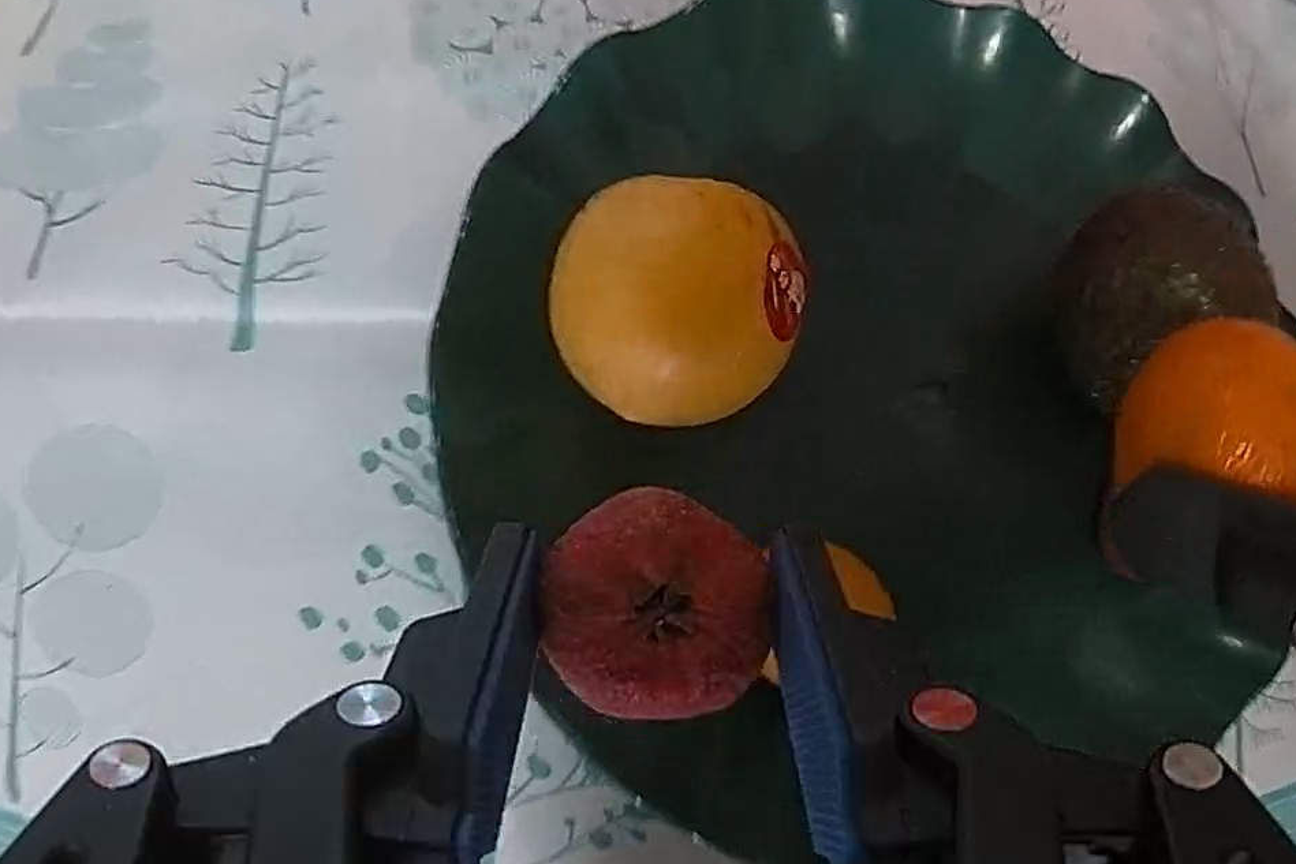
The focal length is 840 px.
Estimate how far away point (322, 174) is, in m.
0.220
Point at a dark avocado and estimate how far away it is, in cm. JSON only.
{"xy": [1168, 285], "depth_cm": 16.6}
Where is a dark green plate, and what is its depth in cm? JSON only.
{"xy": [918, 94], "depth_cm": 23.0}
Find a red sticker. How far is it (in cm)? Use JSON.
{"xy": [784, 290], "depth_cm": 16.6}
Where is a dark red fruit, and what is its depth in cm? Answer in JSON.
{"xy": [648, 623], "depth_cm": 10.4}
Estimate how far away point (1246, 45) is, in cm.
28.2
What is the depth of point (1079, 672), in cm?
17.7
